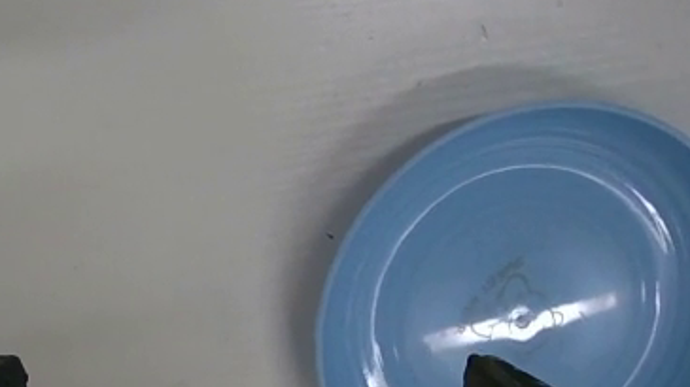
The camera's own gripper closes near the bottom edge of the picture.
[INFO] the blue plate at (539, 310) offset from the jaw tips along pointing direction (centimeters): 12.5
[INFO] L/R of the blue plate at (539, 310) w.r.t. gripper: right
